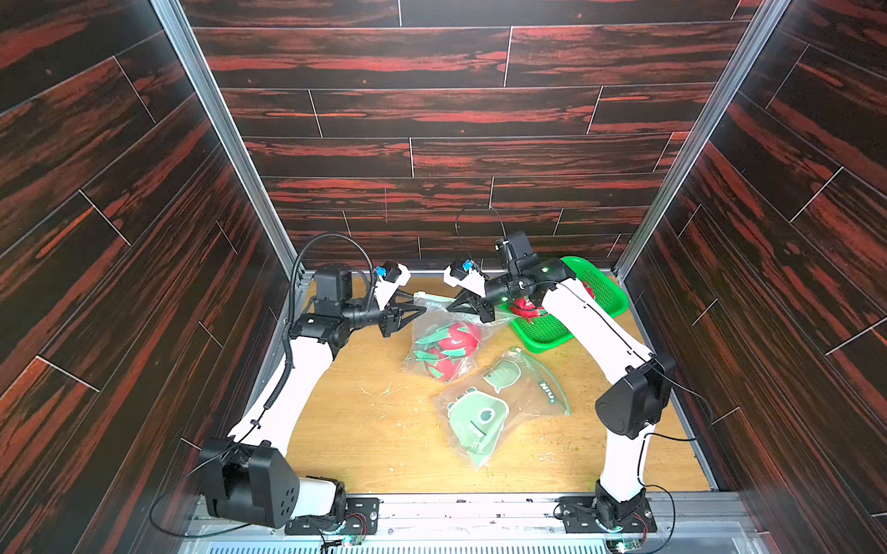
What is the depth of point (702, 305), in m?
0.863
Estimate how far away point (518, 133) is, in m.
0.838
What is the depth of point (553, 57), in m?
0.735
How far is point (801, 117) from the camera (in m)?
0.626
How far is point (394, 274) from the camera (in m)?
0.625
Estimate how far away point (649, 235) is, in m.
1.099
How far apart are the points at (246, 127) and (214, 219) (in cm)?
25.2
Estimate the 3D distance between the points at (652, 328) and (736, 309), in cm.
32.5
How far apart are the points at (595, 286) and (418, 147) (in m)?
0.702
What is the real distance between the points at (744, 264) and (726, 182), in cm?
20.6
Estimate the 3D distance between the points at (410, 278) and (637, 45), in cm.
69.8
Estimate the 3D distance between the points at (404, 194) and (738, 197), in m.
0.814
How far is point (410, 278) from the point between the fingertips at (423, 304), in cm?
10.1
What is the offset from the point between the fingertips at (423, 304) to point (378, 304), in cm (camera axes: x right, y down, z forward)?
-8.5, 0.0, -6.7
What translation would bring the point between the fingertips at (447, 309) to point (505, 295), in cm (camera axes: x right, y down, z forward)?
11.6, -2.9, -8.3
